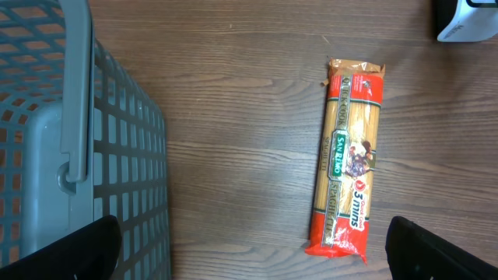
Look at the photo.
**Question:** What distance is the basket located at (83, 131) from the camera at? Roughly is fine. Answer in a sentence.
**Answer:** It's roughly 17 centimetres from the lens.

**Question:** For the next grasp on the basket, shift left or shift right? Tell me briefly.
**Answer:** Left, as far as I can tell.

